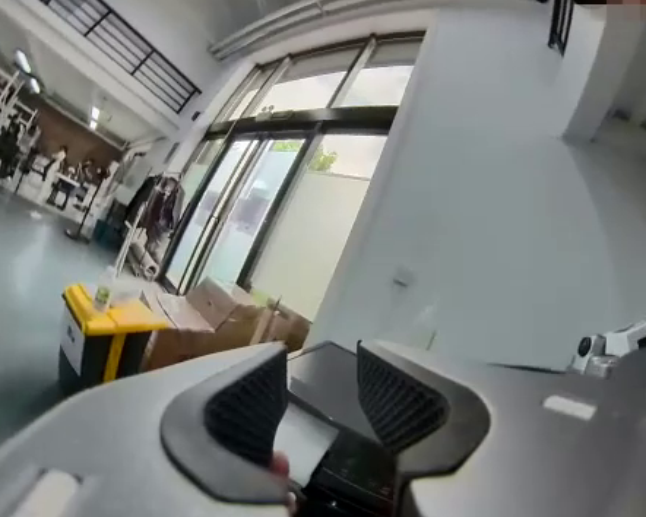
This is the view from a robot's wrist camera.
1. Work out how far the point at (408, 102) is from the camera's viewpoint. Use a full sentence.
The camera is separated from the point at (408, 102) by 1.34 m.
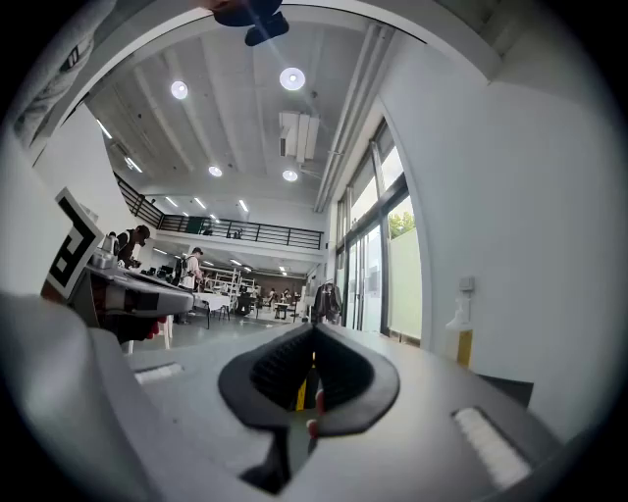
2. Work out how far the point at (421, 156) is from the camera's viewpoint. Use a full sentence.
The camera is separated from the point at (421, 156) by 1.04 m.
